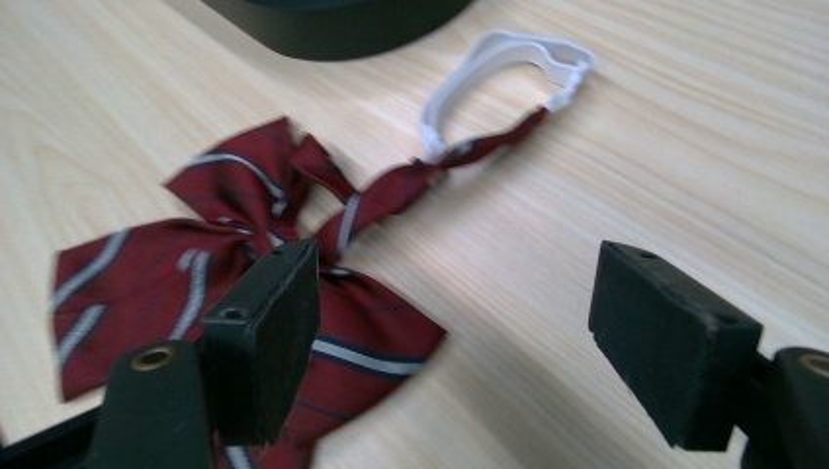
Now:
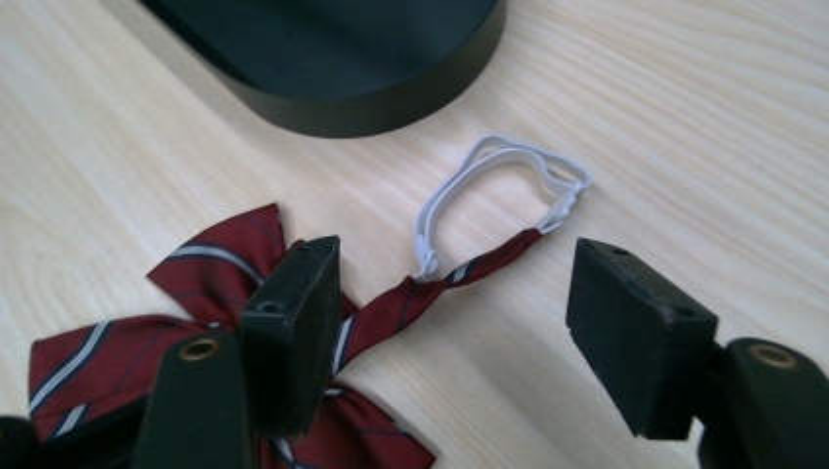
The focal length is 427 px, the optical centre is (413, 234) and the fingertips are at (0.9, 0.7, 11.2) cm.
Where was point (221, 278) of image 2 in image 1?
[235, 181]
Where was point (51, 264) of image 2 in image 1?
[78, 190]
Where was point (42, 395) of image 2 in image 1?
[64, 295]
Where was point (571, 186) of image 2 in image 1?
[576, 68]
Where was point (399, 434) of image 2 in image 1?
[410, 312]
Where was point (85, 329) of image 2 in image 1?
[104, 239]
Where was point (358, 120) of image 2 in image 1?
[364, 37]
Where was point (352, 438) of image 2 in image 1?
[363, 315]
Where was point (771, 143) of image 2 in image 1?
[789, 21]
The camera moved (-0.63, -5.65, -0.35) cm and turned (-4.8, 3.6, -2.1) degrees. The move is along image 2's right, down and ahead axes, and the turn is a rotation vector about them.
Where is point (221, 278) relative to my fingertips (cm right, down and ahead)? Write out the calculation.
Match in image 1: (235, 181)
Lens distortion: small
Corrected for the turn = (235, 181) rotated by (4.8, -3.6, 2.1) degrees = (202, 135)
Shift in y = 135 − 278 = -143 px
Pixels from centre = 135 − 234 = -99 px
Depth = (focal length × move down − pixels from centre × move ahead) ÷ shift = (427 × (-5.65) − (-99) × (-0.35)) ÷ (-143) = (-2412.55 − 34.65) ÷ (-143) = -2447.2 ÷ (-143) = 17.1 cm
Right of the camera = (x − centre x) × depth ÷ focal length = (221 − 413) × 17.1 ÷ 427 = -7.7 cm
Down from the camera = (y − centre y) × depth ÷ focal length = (278 − 234) × 17.1 ÷ 427 = 1.8 cm
Offset = (right, down, depth) − fingertips = (-7.7, 1.8, 17.1) − (0.9, 0.7, 11.2) = (-8.6, 1.1, 5.9) cm
Between the fingers? no
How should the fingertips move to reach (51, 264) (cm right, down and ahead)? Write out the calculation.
Match in image 1: (78, 190)
Lens distortion: small
Corrected for the turn = (78, 190) rotated by (4.8, -3.6, 2.1) degrees = (30, 136)
Shift in y = 136 − 264 = -128 px
Pixels from centre = 136 − 234 = -98 px
Depth = (focal length × move down − pixels from centre × move ahead) ÷ shift = (427 × (-5.65) − (-98) × (-0.35)) ÷ (-128) = (-2412.55 − 34.3) ÷ (-128) = -2446.85 ÷ (-128) = 19.1 cm
Right of the camera ≈ -16.4 cm
Down from the camera ≈ 1.4 cm
Offset = (right, down, depth) − fingertips = (-16.4, 1.4, 19.1) − (0.9, 0.7, 11.2) = (-17.3, 0.7, 7.9) cm
Between the fingers? no
